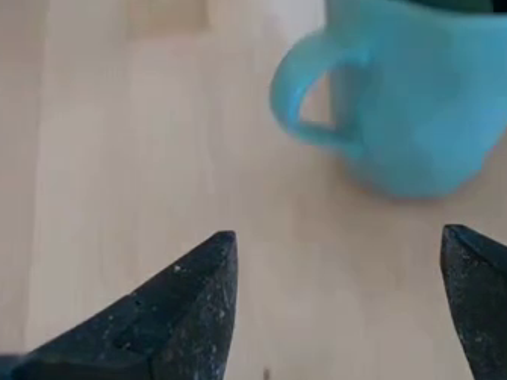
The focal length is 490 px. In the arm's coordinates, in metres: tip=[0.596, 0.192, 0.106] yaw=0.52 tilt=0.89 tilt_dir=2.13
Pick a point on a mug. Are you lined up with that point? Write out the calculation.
Mug: pixel (433, 61)
Where the gripper would land, going straight down: (322, 353)
Offset right in the picture ≈ 0.035 m
Offset up in the picture ≈ 0.069 m
Picture right, in the arm's axes = (cos(yaw), sin(yaw)) = (cos(0.52), sin(0.52)) = (0.868, 0.497)
Picture up, in the arm's axes = (-sin(yaw), cos(yaw)) = (-0.497, 0.868)
Move = offset right · picture right + offset up · picture up = 0.035 · (0.868, 0.497) + 0.069 · (-0.497, 0.868) = (-0.004, 0.077) m
Target = tip + move = (0.596, 0.192) + (-0.004, 0.077) = (0.592, 0.269) m
Length of the move = √((-0.004)² + 0.077²) = 0.077 m
Lined up (within 0.02 m)? 0.077 ≥ 0.02, so no
